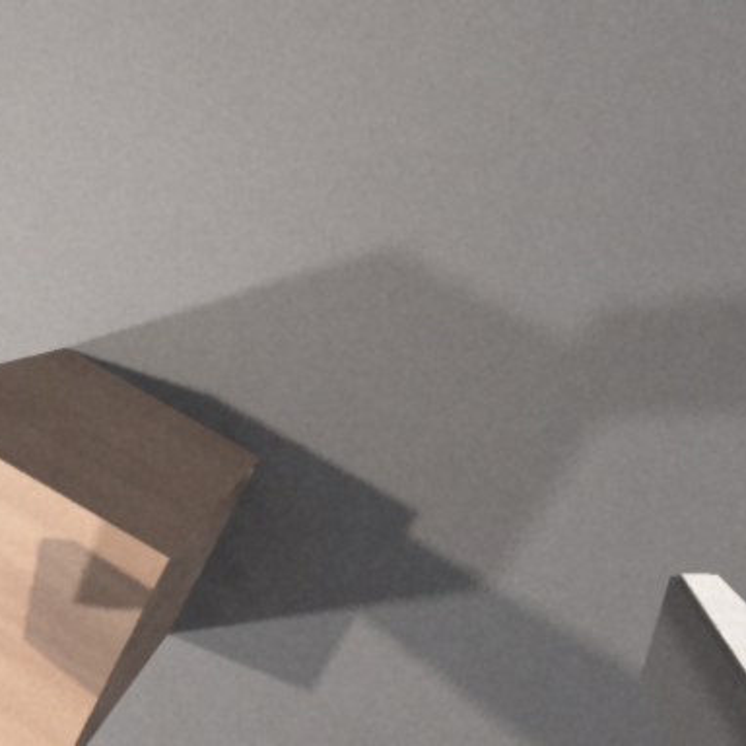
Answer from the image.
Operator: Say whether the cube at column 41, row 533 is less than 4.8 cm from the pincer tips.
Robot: yes
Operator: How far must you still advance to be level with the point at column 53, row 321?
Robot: 6.4 cm
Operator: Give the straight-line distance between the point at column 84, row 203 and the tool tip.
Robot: 9.0 cm
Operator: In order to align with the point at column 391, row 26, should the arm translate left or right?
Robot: right
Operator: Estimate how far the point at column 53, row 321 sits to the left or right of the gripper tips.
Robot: left 5.2 cm
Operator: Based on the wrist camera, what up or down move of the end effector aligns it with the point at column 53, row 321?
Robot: up 1.4 cm
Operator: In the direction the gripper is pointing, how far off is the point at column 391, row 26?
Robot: 6.7 cm
